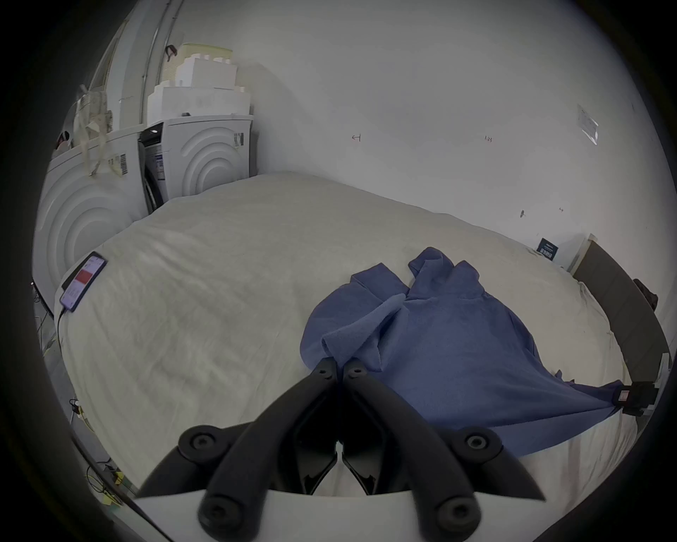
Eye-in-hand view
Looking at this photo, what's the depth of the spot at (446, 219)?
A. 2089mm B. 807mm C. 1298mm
B
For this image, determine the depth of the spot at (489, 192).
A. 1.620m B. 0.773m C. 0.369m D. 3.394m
B
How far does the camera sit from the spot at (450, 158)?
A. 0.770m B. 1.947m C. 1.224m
A
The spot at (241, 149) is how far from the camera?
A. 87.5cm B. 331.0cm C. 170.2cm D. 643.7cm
A
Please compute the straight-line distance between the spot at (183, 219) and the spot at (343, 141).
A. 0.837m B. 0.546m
A
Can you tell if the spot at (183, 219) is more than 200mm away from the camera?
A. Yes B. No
A
